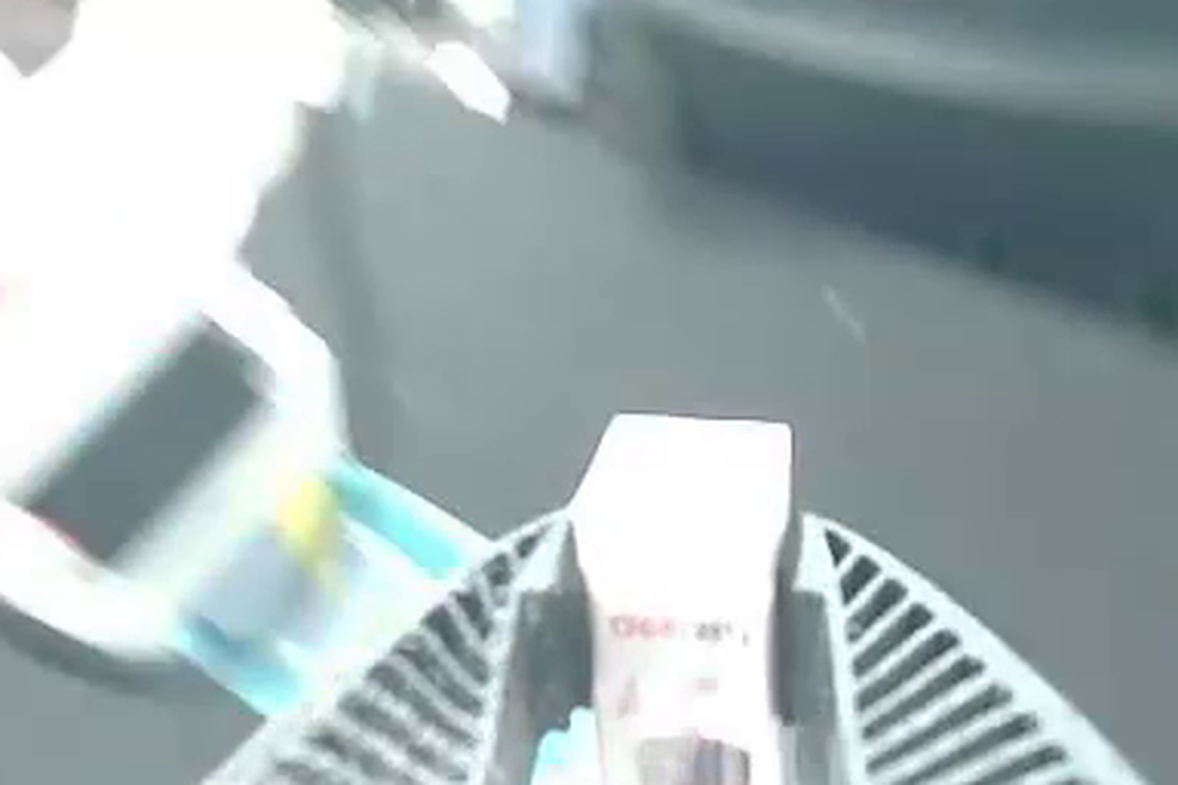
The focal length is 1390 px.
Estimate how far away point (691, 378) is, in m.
0.51
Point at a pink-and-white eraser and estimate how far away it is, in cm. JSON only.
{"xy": [682, 722], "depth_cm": 12.8}
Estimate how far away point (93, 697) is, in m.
0.39
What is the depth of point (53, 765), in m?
0.38
